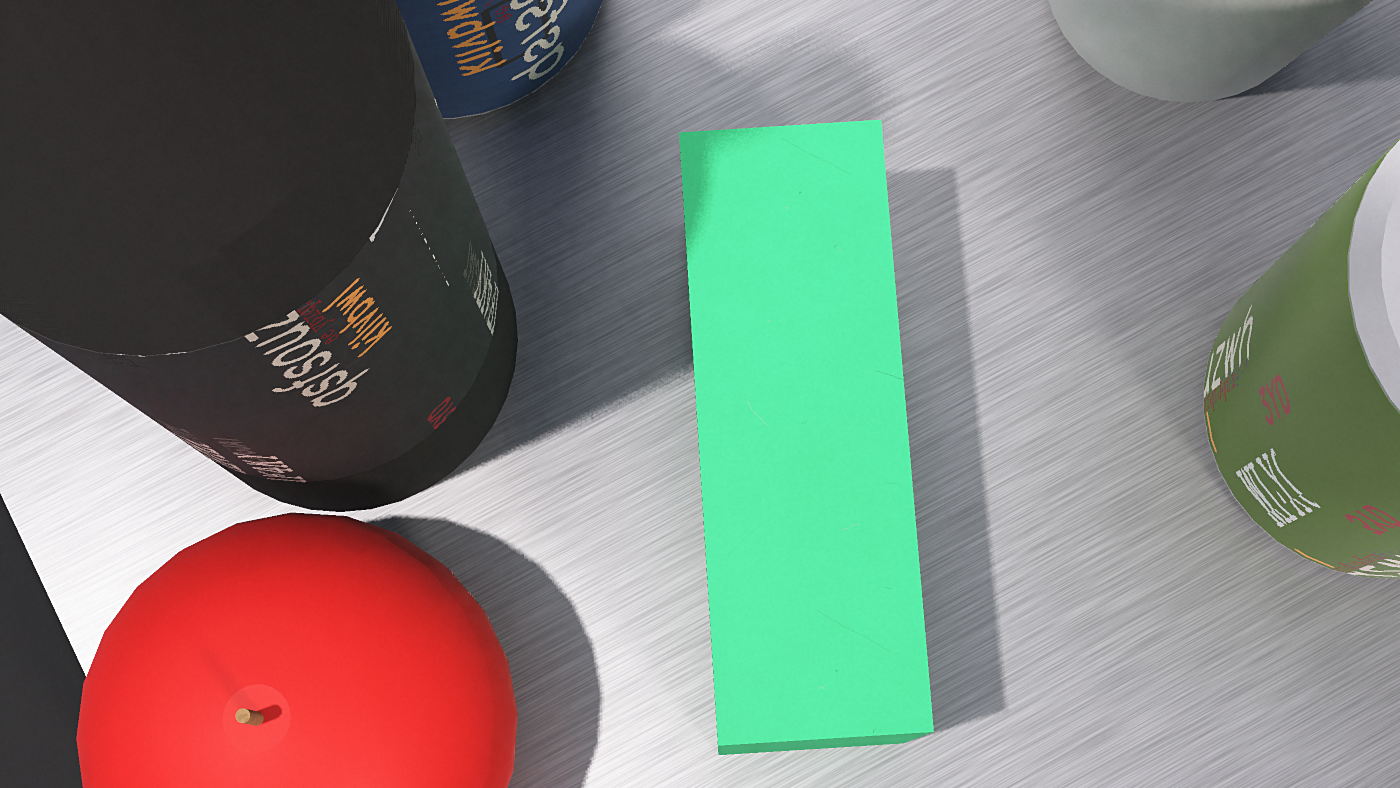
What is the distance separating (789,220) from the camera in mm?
380

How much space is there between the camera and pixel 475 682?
1.201ft

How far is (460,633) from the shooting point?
0.368 meters

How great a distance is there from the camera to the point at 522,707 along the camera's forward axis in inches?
16.58

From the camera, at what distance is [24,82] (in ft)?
0.719

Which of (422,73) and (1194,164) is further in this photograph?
(1194,164)

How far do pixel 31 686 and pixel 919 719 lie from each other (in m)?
0.194

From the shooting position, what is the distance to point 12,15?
0.212 m

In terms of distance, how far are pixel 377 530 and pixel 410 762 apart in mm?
50

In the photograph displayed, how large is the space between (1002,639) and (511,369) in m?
0.121

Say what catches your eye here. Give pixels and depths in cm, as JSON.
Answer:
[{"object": "block", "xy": [803, 440], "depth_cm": 37.1}]

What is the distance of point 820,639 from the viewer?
1.192 ft

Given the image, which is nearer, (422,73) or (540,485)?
(422,73)

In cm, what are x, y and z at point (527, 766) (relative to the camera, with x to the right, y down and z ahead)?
(-3.6, 7.9, 41.9)

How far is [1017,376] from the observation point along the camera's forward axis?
1.427 ft

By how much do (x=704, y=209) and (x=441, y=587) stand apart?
0.287ft

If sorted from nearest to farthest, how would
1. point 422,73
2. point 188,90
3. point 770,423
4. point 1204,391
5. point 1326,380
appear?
point 188,90, point 422,73, point 1326,380, point 770,423, point 1204,391

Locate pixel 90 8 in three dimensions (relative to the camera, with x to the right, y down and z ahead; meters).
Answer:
(-0.066, -0.042, 0.216)
